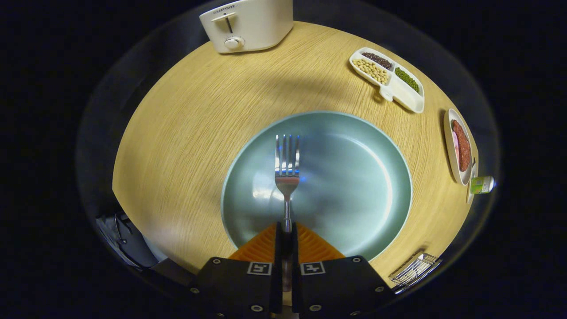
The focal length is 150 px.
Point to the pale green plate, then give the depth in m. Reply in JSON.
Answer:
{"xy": [355, 177], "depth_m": 0.152}

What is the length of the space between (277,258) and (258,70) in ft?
0.866

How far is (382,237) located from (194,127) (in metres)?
0.301

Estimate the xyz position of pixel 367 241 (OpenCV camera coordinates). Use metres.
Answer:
(0.100, 0.109, 0.138)

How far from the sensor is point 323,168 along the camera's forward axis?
152 millimetres

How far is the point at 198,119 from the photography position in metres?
0.168

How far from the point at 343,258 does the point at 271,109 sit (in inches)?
7.32

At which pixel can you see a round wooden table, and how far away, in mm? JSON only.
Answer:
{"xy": [186, 132], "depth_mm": 166}

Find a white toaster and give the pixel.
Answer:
(247, 24)

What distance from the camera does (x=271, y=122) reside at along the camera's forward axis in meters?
0.166

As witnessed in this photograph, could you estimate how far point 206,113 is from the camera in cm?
16.9

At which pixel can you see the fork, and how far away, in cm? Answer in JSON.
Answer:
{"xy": [287, 171], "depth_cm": 14.5}

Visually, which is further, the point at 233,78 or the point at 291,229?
the point at 233,78

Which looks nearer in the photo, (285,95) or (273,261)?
(273,261)

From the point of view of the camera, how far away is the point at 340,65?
0.179m

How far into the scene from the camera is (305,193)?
5.90 inches

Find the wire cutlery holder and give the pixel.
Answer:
[415, 270]

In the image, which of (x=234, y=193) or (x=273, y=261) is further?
(x=234, y=193)

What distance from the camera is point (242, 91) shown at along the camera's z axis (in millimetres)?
173

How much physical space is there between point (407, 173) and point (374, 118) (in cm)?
9.8

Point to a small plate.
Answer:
(452, 146)

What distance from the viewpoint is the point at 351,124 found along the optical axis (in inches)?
5.45

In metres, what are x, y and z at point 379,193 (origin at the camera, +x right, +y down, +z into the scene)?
(0.110, 0.039, 0.147)
